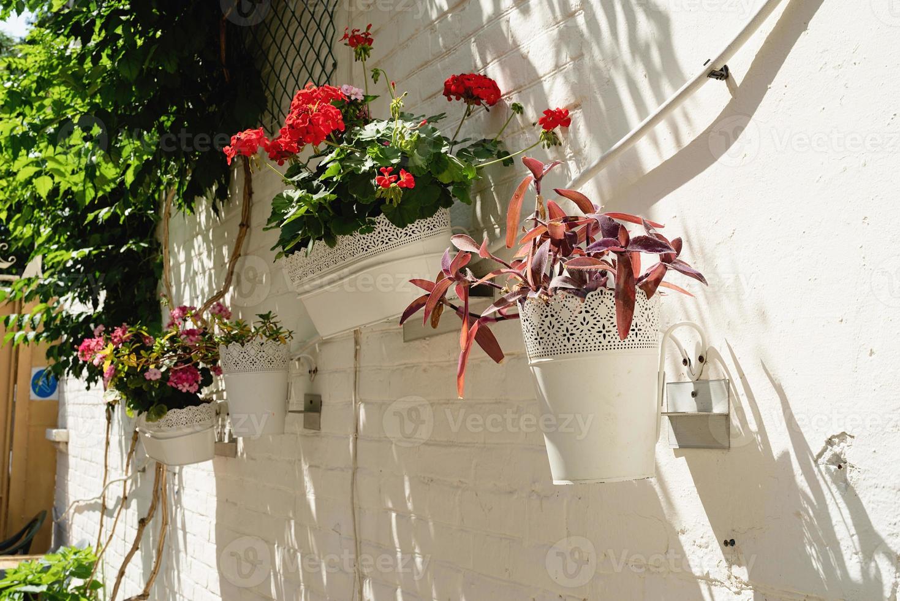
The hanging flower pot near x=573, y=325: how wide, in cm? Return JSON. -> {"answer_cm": 27.5}
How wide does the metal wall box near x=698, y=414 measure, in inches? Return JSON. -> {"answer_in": 2.3}
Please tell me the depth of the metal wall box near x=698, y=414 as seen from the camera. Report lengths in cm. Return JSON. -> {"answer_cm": 103.1}
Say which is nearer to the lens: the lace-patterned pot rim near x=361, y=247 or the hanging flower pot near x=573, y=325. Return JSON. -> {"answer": "hanging flower pot"}
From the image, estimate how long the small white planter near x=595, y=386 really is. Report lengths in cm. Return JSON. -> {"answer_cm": 15.3}
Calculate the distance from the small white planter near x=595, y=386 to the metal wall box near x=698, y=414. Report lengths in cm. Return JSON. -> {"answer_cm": 11.1}
